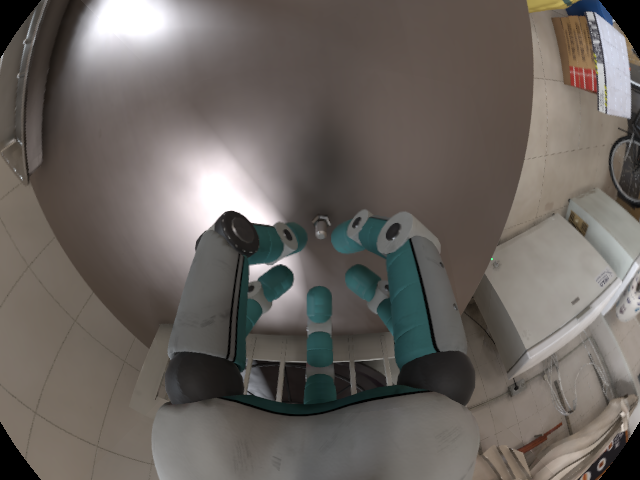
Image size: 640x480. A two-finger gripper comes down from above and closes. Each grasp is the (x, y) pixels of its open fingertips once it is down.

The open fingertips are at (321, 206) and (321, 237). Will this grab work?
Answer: Yes

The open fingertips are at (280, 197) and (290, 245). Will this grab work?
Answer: No

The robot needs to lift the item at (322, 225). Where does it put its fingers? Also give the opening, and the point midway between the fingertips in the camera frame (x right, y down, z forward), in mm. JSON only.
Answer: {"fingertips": [[302, 222], [338, 221]], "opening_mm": 28, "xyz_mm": [0, -14, 172]}

